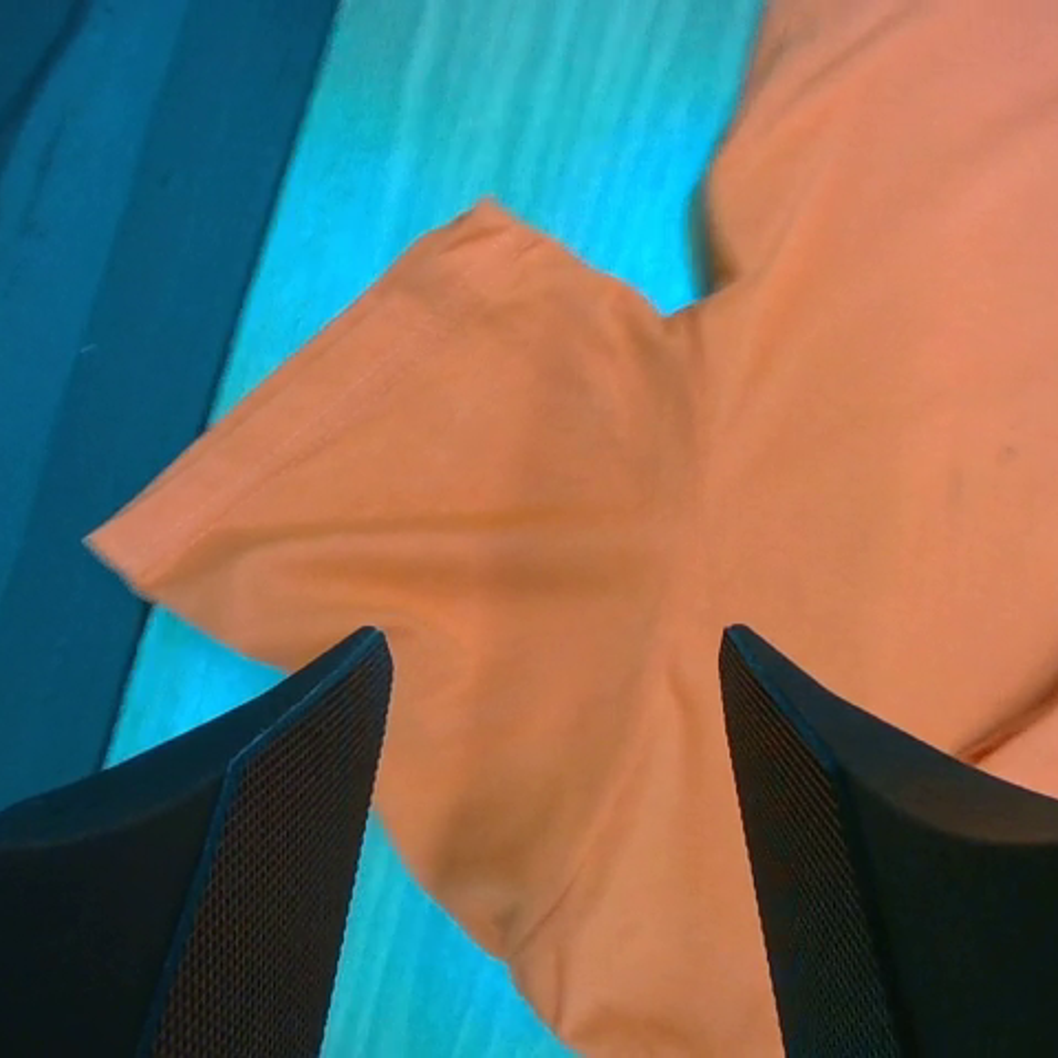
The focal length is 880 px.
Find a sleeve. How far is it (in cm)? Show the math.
Pixel: (457, 474)
Edges: (301, 352), (636, 693)
Apparent span = sqrt((636 - 301)**2 + (693 - 352)**2) = 478 px
True span ~ 14.3 cm
Depth = focal length * true span / apparent span = 880 * 14.3 / 478 = 26.3 cm
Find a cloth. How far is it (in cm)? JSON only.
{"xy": [957, 439], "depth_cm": 28.3}
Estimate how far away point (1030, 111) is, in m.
0.288
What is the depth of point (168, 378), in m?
0.251
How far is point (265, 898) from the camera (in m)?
0.094
